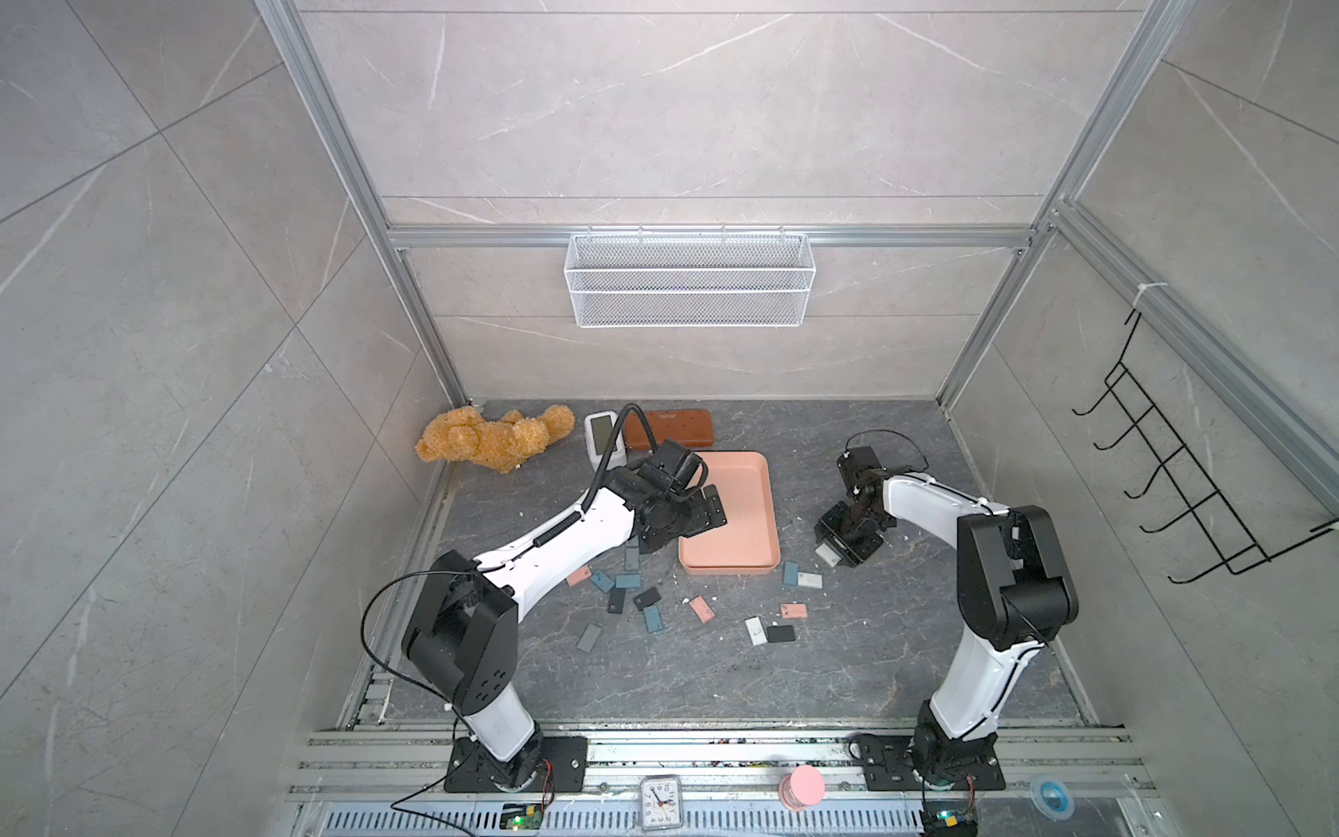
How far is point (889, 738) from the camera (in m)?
0.773
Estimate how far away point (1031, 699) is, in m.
0.817
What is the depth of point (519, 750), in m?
0.640
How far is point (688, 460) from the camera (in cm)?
68.9
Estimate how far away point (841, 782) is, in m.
0.745
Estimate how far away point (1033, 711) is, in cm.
80.8
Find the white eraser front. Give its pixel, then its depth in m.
(754, 626), 0.881 m
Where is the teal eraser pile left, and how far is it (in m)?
(600, 579), 0.933 m
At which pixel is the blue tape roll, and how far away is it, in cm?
(1052, 797), 73.1 cm
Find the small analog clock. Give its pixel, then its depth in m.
(660, 798), 0.708 m
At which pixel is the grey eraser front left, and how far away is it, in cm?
(588, 637), 87.4 cm
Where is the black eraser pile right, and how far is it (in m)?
(647, 598), 0.921 m
